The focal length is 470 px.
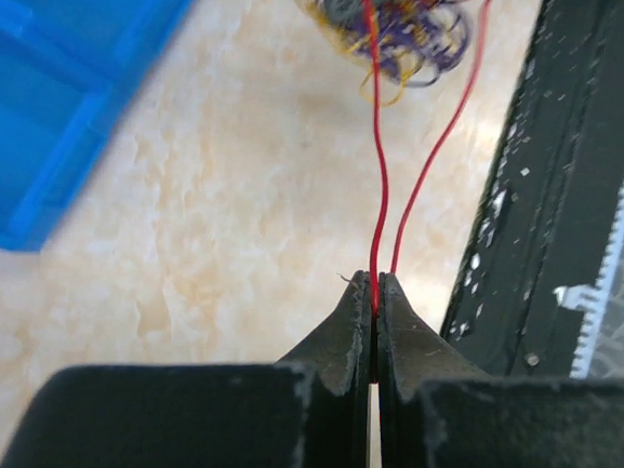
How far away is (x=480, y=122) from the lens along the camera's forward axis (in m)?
0.414

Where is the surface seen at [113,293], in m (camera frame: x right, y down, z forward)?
(-0.170, 0.051, 0.432)

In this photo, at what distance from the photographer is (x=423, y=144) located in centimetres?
41.7

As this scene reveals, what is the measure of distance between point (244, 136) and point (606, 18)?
1.178 ft

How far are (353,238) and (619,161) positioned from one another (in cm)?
25.6

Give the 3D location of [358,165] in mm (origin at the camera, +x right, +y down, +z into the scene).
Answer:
(43, -62, 421)

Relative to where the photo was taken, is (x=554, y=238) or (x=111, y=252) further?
(x=111, y=252)

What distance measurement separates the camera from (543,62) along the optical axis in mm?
410

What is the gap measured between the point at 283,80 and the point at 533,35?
241mm

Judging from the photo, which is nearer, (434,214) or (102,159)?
(434,214)

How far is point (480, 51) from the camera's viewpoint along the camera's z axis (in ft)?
1.372

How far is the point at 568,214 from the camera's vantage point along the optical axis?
1.296ft

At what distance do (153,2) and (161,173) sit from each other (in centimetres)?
14.0

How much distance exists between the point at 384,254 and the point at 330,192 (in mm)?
74

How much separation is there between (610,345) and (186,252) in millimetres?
385

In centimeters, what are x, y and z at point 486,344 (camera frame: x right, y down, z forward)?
(15.4, 9.8, 39.7)

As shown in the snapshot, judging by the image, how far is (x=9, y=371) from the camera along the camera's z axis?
43.5cm

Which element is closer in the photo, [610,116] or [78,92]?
[610,116]

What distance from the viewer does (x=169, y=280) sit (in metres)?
0.429

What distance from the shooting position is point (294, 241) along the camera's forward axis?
0.422 metres

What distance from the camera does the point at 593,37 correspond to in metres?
0.405
